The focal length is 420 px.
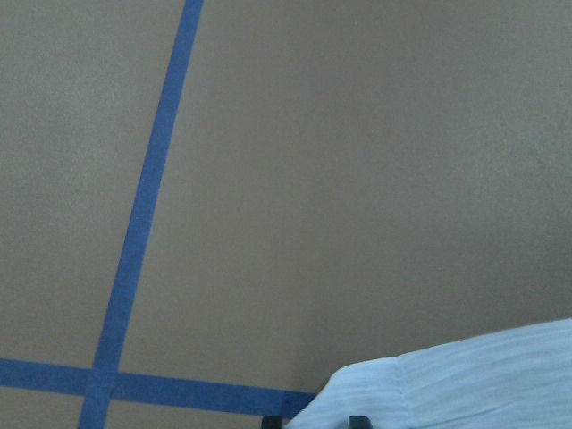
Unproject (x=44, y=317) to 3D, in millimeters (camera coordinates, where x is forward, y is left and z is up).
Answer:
(171, 100, -41)

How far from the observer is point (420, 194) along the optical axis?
0.640 ft

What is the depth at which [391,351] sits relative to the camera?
16.9 centimetres

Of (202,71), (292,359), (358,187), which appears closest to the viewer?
(292,359)

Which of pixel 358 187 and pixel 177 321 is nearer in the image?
pixel 177 321

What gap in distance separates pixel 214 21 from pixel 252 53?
31mm

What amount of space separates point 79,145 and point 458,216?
0.182 metres

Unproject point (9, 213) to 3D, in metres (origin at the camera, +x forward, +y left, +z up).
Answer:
(0.187, 0.125, 0.002)

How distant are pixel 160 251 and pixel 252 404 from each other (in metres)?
0.074

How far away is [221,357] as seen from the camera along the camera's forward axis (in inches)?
6.56

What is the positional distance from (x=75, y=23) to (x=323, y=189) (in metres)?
0.166

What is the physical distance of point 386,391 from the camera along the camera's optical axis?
15.9 cm

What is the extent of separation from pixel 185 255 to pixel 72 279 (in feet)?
0.157

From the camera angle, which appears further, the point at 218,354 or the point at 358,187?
the point at 358,187

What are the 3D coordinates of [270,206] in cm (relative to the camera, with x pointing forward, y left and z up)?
(19.1, 0.7, 0.5)

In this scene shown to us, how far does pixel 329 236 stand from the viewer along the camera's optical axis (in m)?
0.186

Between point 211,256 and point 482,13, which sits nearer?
point 211,256

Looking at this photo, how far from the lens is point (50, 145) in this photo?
0.200 m

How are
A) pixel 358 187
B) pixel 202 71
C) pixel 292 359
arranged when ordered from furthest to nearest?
pixel 202 71 → pixel 358 187 → pixel 292 359

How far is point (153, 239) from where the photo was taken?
18.4 centimetres

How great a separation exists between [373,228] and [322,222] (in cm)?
2.3

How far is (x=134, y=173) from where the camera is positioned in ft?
0.641

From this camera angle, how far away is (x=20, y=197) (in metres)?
0.190
